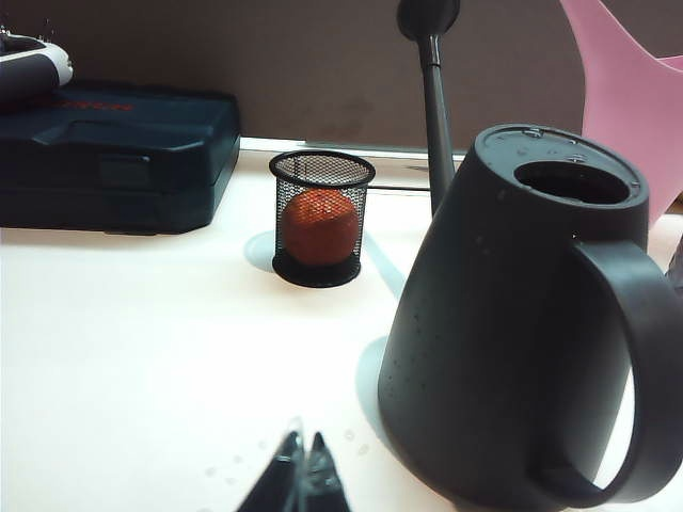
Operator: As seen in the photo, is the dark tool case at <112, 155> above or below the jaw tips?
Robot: above
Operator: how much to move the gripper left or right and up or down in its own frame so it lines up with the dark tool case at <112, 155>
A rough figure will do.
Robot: 21 centimetres left, then 5 centimetres down
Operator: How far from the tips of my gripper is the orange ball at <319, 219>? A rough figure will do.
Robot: 31 centimetres
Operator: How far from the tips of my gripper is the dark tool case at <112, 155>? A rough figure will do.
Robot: 42 centimetres
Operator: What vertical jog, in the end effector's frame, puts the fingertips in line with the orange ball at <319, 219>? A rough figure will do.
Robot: 9 centimetres down
